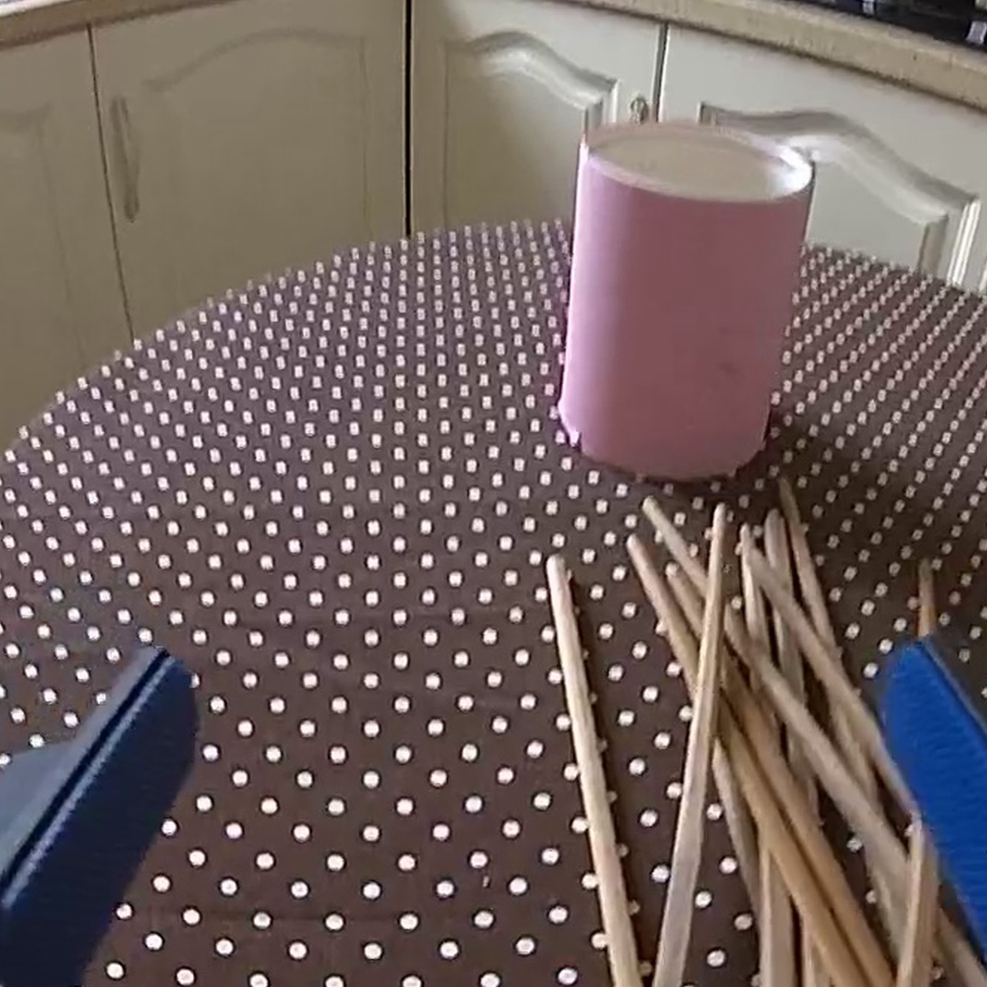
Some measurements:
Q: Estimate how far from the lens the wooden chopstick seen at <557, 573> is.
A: 11.2 in
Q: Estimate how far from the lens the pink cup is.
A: 10.9 in
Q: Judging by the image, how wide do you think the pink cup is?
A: 3.0 in
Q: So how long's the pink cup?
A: 5.3 in
